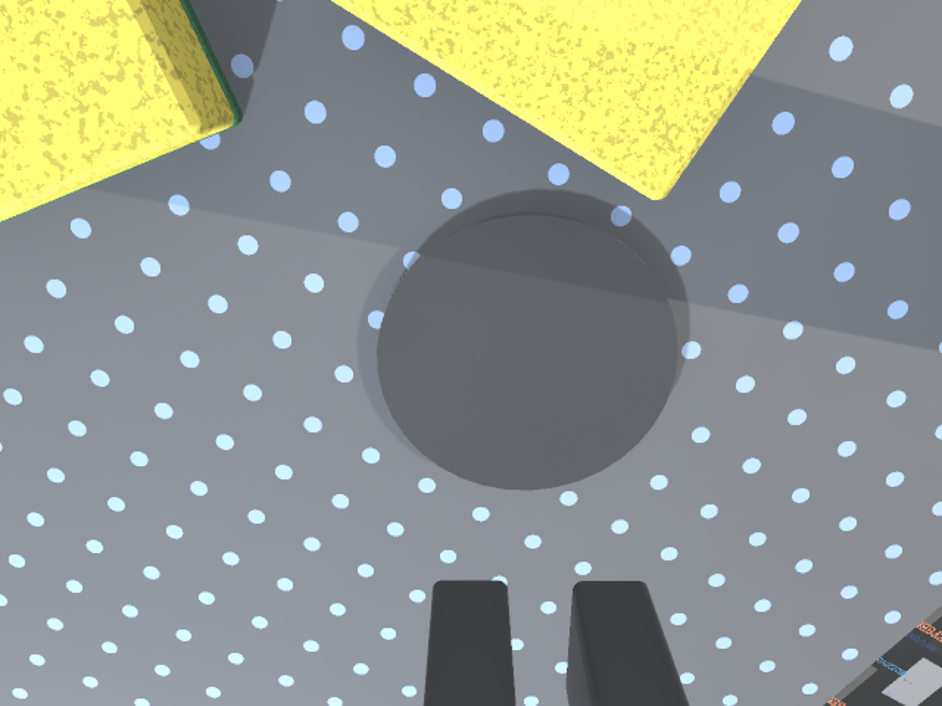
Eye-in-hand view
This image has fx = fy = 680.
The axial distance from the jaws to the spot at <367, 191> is 12 cm.
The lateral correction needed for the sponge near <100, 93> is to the left.
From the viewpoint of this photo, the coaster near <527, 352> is 21 cm away.
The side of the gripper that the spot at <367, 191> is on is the left.
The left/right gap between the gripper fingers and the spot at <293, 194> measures 6 cm left.
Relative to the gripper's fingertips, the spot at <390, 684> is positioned 4 cm left, 15 cm down and 13 cm forward.
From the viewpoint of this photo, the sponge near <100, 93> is 15 cm away.
